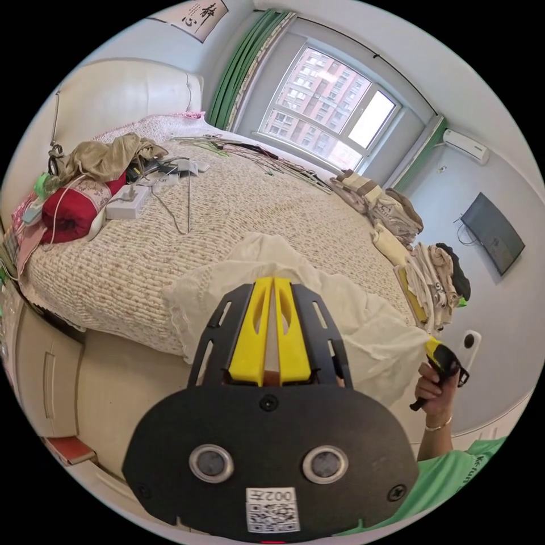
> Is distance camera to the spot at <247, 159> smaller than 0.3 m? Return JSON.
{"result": false}
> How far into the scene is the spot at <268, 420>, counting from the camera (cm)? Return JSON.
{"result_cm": 4.0}
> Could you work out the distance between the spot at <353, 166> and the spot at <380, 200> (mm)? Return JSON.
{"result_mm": 2122}
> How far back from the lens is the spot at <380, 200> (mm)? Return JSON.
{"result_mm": 920}
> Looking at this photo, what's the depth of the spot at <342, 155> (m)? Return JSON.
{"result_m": 2.154}
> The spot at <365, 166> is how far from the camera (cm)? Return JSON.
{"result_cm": 212.9}
